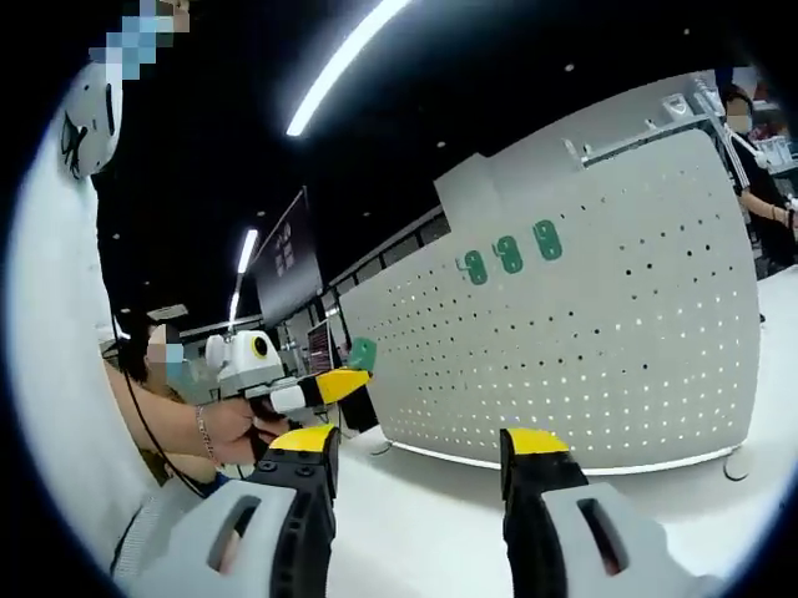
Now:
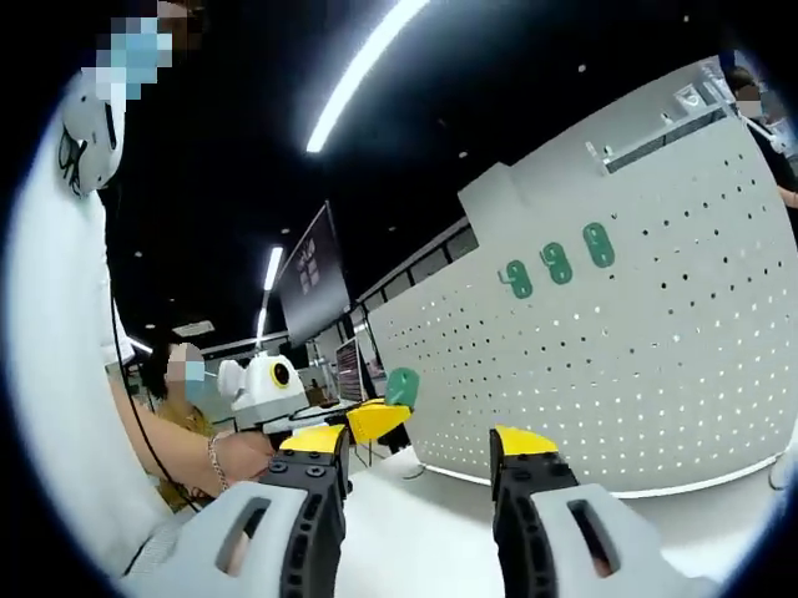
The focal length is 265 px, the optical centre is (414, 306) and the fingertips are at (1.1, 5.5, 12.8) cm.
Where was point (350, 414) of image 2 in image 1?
[320, 377]
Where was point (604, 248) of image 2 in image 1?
[552, 243]
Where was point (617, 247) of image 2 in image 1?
[565, 242]
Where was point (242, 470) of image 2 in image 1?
[226, 432]
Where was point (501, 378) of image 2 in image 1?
[459, 356]
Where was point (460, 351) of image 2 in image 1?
[422, 332]
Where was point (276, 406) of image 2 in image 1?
[256, 374]
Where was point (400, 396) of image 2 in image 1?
[360, 362]
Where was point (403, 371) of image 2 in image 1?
[364, 341]
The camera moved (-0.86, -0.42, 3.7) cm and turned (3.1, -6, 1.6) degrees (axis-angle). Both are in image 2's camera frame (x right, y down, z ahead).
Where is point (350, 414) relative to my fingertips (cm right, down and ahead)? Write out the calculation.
Match in image 1: (320, 377)
Lens distortion: too large to triangulate
Estimated depth ≈ 18.8 cm
Right of the camera ≈ -4.9 cm
Down from the camera ≈ 8.3 cm
From the fingertips = (right, down, depth) − fingertips = (-4.9, 8.3, 18.8) − (1.1, 5.5, 12.8) = (-6.0, 2.8, 6.0) cm
Between the fingers? no
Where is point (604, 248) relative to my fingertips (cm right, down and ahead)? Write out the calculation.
Match in image 1: (552, 243)
Lens distortion: too large to triangulate
Estimated depth ≈ 20.5 cm
Right of the camera ≈ 18.5 cm
Down from the camera ≈ -5.7 cm
From the fingertips = (right, down, depth) − fingertips = (18.5, -5.7, 20.5) − (1.1, 5.5, 12.8) = (17.4, -11.2, 7.7) cm
Between the fingers? no
